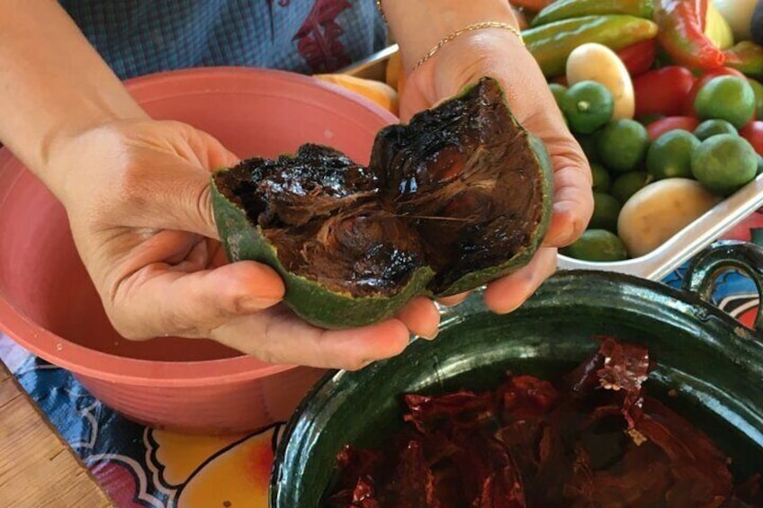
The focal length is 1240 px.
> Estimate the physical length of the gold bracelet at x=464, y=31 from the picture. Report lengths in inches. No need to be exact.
I'd put the gold bracelet at x=464, y=31 at 3 inches.
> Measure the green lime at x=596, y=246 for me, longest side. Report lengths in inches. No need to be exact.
close to 2 inches
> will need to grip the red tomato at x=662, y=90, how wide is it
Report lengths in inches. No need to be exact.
Probably around 2 inches.
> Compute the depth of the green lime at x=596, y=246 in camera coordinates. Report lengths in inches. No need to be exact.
I'd estimate 33 inches.
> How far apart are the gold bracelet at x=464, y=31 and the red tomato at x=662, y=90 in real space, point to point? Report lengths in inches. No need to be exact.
Best guess: 11 inches.
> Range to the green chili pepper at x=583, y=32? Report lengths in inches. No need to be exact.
Around 38 inches.
